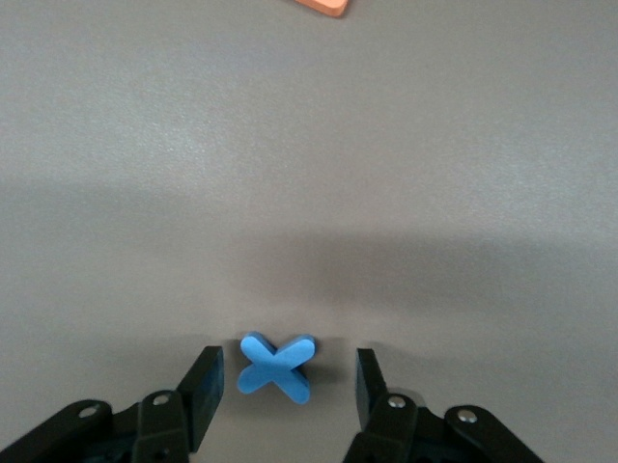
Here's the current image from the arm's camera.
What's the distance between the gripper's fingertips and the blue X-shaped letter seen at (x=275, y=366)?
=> 1.0 centimetres
